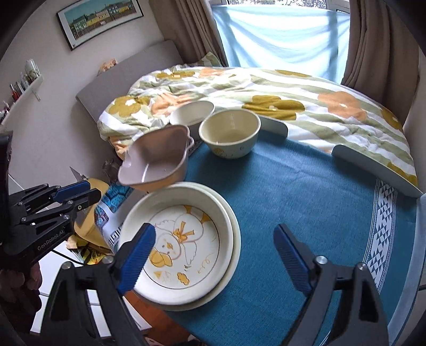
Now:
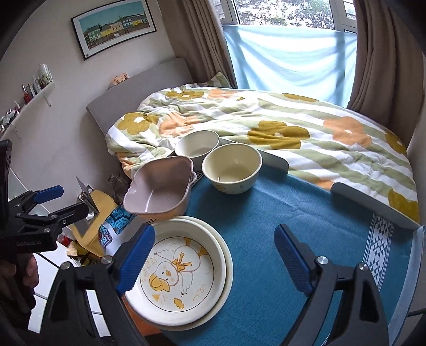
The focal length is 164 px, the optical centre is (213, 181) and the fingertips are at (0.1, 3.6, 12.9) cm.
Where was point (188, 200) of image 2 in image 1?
[186, 166]
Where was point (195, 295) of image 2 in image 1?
[200, 267]
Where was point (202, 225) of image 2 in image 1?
[204, 189]
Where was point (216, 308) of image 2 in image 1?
[224, 281]
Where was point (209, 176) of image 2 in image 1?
[206, 139]
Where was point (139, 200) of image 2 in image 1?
[134, 173]
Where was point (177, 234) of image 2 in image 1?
[176, 202]
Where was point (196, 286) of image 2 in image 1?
[200, 257]
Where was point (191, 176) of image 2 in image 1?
[188, 142]
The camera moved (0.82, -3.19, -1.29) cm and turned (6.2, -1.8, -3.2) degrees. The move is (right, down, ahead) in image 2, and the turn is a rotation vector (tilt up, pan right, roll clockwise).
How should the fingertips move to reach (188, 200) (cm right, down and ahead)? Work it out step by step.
Same point in image 1: (186, 166)
Lens distortion: small
With the camera's turn undone = (186, 166) rotated by (-6.2, 1.8, 3.2) degrees = (192, 182)
Shift in y = 182 − 200 = -18 px
Pixels from centre = 182 − 181 = 1 px
Depth = (focal length × move down − pixels from centre × move ahead) / shift = (164 × (-3.19) − 1 × (-1.29)) / (-18) = (-523.16 − (-1.29)) / (-18) = -521.87 / (-18) = 29.0 cm
Right of the camera = (x − centre x) × depth / focal length = (188 − 213) × 29.0 / 164 = -4.4 cm
Down from the camera = (y − centre y) × depth / focal length = (200 − 181) × 29.0 / 164 = 3.4 cm
Offset = (right, down, depth) − fingertips = (-4.4, 3.4, 29.0) − (0.1, 3.6, 12.9) = (-4.5, -0.2, 16.1) cm
Would closing now pinch that exact spot? no
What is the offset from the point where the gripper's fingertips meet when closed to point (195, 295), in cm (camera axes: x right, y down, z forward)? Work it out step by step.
Same point in image 1: (200, 267)
Lens distortion: too large to triangulate
Estimated depth ≈ 19.4 cm
Right of the camera ≈ -2.6 cm
Down from the camera ≈ 16.4 cm
Offset = (right, down, depth) − fingertips = (-2.6, 16.4, 19.4) − (0.1, 3.6, 12.9) = (-2.7, 12.8, 6.5) cm
Would closing now pinch that exact spot? no
